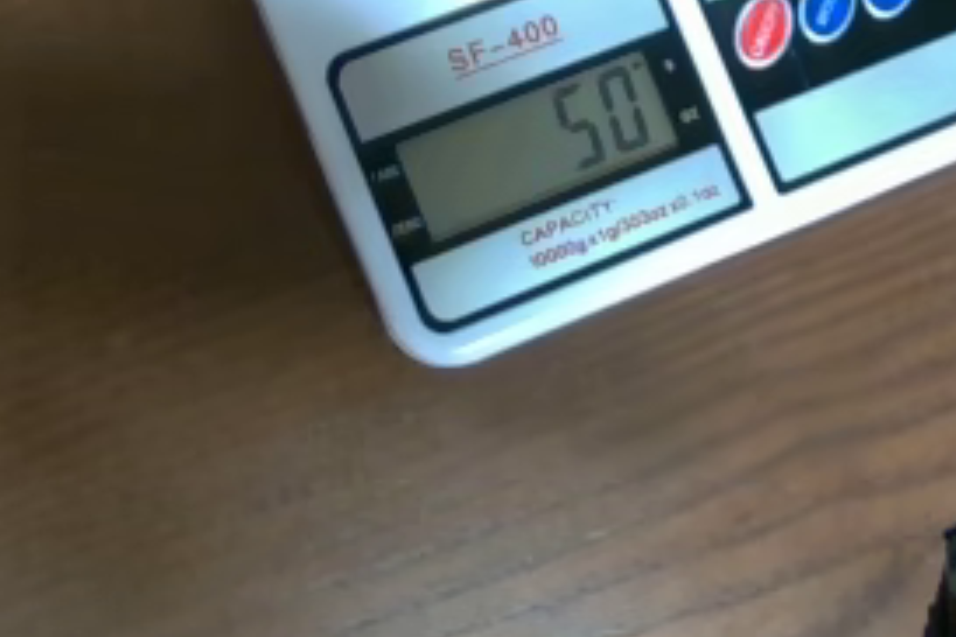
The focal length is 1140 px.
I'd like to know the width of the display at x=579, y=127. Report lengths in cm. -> 2.0 centimetres.
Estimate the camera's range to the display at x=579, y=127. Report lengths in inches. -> 8.5 inches.
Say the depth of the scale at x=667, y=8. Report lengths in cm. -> 22.1 centimetres.
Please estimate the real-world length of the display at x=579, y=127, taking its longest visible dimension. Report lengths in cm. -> 5.1 centimetres.
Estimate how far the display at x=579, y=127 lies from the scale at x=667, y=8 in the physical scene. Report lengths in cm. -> 3.0 centimetres.
